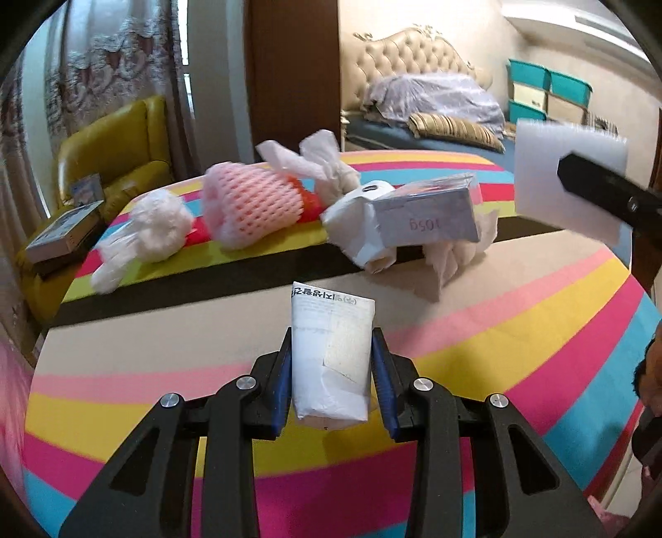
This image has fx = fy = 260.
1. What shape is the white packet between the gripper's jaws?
Roughly rectangular
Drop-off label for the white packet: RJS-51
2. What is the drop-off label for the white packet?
RJS-51
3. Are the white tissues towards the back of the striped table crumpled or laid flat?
The tissues are crumpled.
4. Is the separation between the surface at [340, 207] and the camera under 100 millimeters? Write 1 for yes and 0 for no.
0
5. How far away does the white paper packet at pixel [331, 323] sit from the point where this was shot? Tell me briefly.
Close to 110 millimeters.
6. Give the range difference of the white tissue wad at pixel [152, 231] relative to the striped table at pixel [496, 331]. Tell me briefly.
Approximately 42 millimeters.
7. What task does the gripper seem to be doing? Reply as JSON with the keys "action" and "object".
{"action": "picking up or placing", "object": "white paper packet"}
